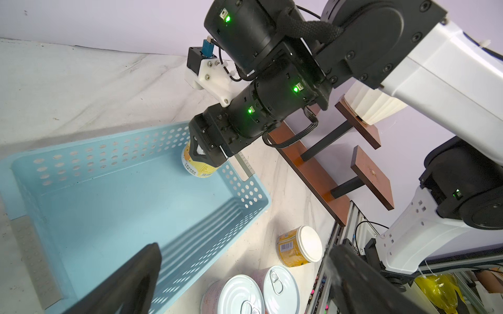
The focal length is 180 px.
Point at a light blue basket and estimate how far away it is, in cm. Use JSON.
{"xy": [107, 194], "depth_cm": 27.4}
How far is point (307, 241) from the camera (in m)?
0.358
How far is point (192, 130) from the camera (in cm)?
23.2
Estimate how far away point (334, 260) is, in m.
0.095
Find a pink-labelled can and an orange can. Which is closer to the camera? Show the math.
Pink-labelled can: at (233, 296), depth ≈ 24.6 cm
Orange can: at (299, 249), depth ≈ 35.0 cm
Depths: 24.6 < 35.0
Closer to the camera: pink-labelled can
